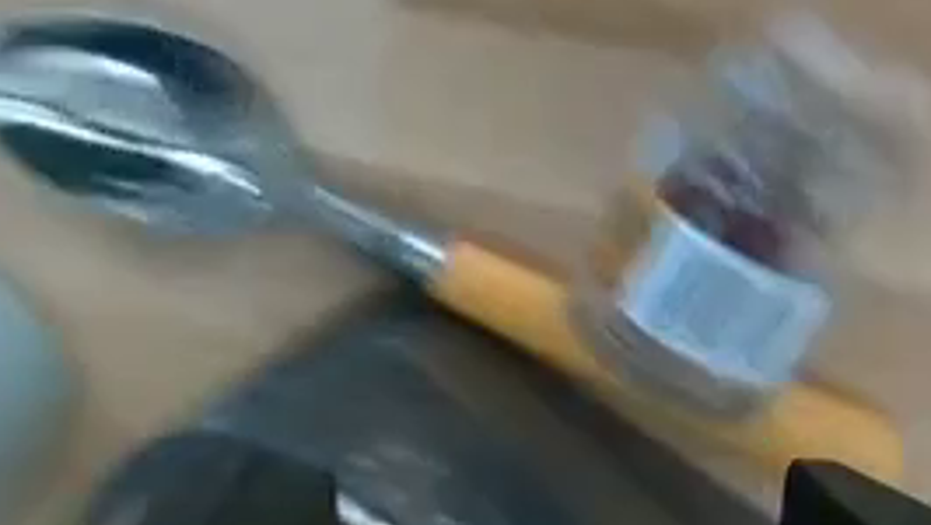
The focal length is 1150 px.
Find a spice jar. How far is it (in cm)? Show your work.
Pixel: (827, 117)
Edges: (644, 386), (840, 43)
Size in the image = √((840 - 644)² + (386 - 43)²) = 395 px
Real size ≈ 6.8 cm
Depth = focal length × real size / size in the image = 1150 × 6.8 / 395 = 19.8 cm
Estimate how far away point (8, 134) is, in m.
0.212
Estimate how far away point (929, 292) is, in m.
0.207
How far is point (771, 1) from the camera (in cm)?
19.4
